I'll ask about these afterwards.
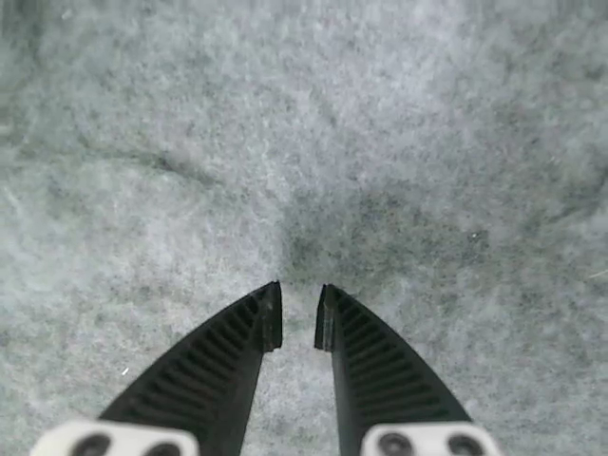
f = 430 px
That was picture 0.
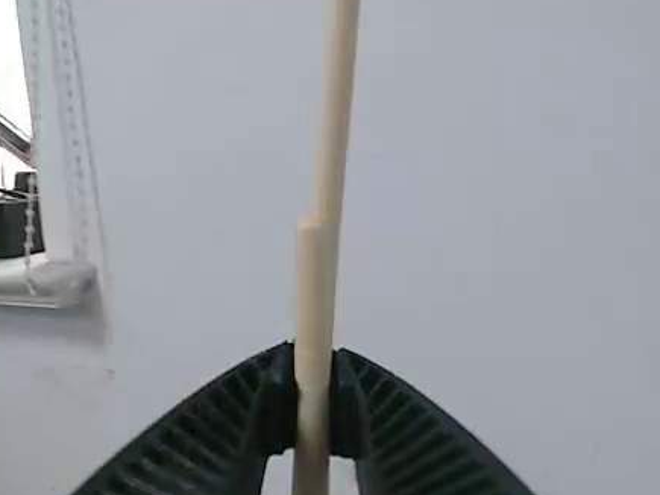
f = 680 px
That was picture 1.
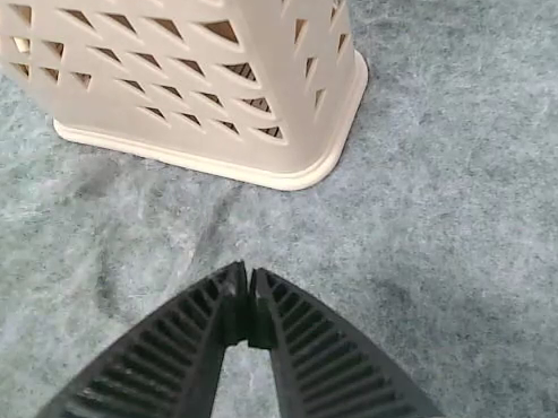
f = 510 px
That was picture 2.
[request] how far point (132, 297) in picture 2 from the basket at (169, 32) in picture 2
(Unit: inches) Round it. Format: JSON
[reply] {"value_in": 4}
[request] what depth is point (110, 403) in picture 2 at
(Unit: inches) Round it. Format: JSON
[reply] {"value_in": 3}
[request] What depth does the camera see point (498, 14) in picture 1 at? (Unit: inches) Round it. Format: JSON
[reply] {"value_in": 13}
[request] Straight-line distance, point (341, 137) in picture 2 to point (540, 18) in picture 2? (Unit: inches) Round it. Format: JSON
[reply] {"value_in": 4}
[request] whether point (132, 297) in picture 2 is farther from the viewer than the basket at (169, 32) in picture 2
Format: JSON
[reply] {"value": true}
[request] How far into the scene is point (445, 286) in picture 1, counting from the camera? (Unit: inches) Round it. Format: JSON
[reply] {"value_in": 15}
